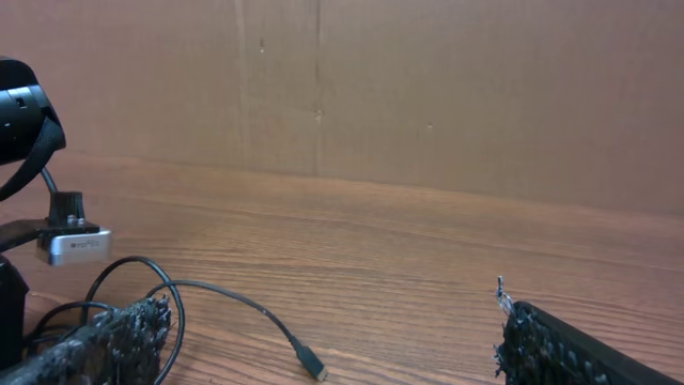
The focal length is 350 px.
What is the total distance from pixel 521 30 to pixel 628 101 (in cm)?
19.2

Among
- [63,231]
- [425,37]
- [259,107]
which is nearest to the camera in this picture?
[63,231]

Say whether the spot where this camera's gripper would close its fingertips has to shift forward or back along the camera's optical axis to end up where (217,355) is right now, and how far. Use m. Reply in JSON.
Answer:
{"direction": "forward", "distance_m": 0.202}

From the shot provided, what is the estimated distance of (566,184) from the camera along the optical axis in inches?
22.40

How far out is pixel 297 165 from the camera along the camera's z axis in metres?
0.657

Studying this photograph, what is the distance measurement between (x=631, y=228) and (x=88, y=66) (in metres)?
0.979

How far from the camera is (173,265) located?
1.331 feet

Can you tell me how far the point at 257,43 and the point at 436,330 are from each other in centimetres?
51.7

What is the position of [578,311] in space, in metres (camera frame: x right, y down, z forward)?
(0.246, 0.124, 0.352)

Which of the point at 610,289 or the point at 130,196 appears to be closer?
the point at 610,289

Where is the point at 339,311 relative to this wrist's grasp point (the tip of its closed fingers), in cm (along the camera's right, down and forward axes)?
(0.0, 8.6, 25.2)

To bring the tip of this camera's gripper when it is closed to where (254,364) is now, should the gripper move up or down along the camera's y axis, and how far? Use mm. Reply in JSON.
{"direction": "down", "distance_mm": 111}

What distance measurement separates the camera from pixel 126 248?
1.418ft

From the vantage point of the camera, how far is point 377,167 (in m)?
0.626

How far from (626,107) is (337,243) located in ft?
1.557

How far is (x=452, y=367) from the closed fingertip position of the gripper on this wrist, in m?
0.247

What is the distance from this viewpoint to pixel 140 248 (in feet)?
1.428

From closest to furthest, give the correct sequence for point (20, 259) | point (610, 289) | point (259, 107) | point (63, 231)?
point (63, 231) < point (610, 289) < point (20, 259) < point (259, 107)

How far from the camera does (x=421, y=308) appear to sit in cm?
35.2

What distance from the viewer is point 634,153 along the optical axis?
1.743ft

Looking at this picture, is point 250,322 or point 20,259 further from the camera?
point 20,259

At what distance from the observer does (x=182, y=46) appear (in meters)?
0.616

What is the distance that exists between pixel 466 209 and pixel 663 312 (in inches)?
10.06

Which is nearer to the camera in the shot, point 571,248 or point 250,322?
point 250,322

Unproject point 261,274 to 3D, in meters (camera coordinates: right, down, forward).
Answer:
(-0.089, 0.095, 0.395)

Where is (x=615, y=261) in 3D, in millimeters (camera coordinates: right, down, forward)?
(347, 89, 432)

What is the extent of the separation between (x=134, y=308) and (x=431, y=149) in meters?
0.561
